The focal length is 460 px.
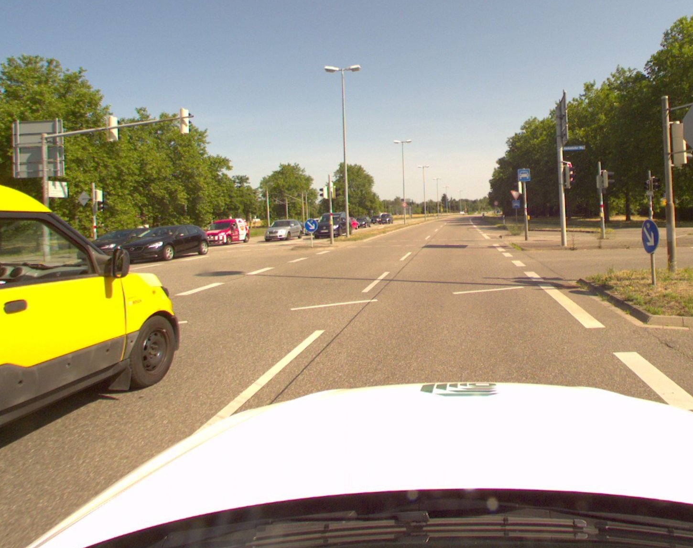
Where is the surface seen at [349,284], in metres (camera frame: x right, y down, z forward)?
(0.15, 0.21, 10.34)

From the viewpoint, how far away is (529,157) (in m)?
59.0

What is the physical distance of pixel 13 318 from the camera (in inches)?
137

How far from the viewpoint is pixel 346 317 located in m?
7.02

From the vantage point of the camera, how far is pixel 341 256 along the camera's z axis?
687 inches

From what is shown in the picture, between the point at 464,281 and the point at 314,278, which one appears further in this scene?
the point at 314,278

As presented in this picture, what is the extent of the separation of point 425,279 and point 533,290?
282 cm

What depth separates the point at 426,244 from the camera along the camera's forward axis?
21943 mm

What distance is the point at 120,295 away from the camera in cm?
452

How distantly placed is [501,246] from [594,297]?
466 inches

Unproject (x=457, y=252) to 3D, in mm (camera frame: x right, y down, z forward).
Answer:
(4207, -741, 17036)

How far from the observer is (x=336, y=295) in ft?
29.8

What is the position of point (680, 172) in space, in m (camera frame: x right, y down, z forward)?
(23.19, -6.69, 27.56)

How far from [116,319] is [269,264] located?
11.2 meters

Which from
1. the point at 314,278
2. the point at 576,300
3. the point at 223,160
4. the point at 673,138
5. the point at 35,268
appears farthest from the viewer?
the point at 223,160

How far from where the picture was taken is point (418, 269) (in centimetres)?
1228

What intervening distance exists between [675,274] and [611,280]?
122 centimetres

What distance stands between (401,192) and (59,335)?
53.8 m

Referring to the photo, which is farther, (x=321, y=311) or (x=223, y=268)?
(x=223, y=268)

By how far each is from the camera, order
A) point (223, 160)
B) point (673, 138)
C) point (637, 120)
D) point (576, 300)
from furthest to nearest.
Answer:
point (223, 160)
point (637, 120)
point (673, 138)
point (576, 300)

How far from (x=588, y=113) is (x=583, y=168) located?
18.9ft

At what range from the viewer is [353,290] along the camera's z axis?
377 inches

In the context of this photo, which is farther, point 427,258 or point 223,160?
point 223,160
